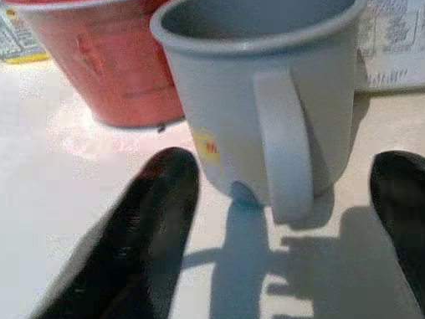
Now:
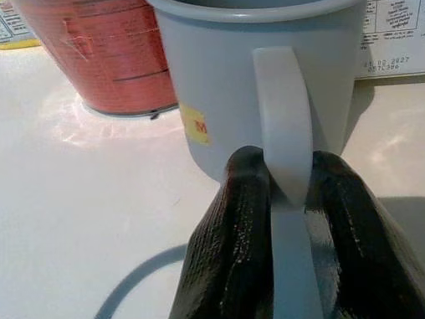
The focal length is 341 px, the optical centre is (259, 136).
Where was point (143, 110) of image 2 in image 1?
[151, 123]
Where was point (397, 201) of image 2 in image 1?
hidden
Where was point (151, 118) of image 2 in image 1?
[159, 130]
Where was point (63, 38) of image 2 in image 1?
[74, 55]
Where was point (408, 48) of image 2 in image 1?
[406, 61]
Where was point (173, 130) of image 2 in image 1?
[180, 142]
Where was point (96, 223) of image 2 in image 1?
hidden
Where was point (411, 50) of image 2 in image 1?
[409, 64]
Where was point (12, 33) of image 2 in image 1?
[22, 48]
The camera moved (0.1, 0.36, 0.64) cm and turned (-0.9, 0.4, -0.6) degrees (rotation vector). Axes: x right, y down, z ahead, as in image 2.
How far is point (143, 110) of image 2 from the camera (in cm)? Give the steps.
In image 1: (151, 123)
Lens distortion: small
With the camera's turn undone = (151, 123) rotated by (0.9, -0.4, 0.6) degrees = (148, 116)
Disparity in y = 116 − 110 = 6 px, too small to triangulate
Depth by eye ≈ 20.2 cm
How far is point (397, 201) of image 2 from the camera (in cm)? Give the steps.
In image 1: hidden, so can't triangulate
Depth by eye ≈ 13.7 cm
